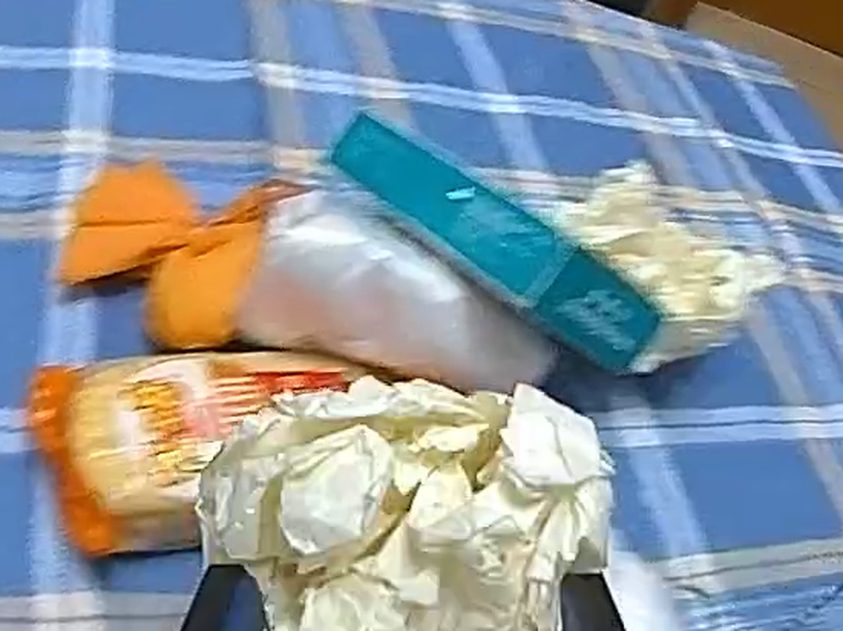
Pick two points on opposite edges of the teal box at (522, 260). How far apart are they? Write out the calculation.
Real size ≈ 9.7 cm
Endpoints: (341, 137), (646, 345)
Apparent size = √((646 - 341)² + (345 - 137)²) = 369 px
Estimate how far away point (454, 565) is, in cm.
11.0
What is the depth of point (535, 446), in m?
0.12
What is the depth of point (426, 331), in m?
0.21
